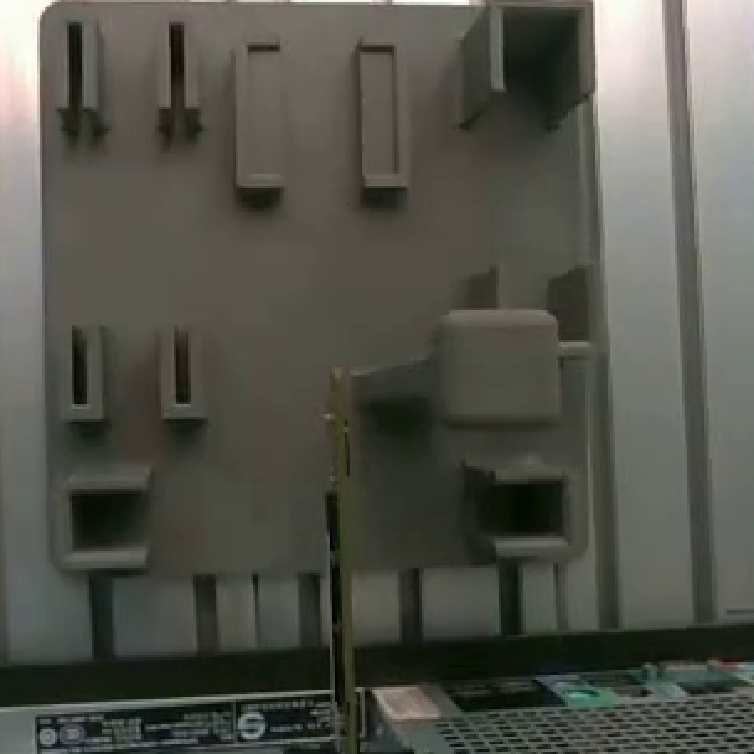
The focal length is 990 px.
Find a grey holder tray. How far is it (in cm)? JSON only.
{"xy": [293, 194], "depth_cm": 37.3}
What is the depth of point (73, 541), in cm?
33.5
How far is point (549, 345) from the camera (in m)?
0.241
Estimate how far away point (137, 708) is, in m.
0.357
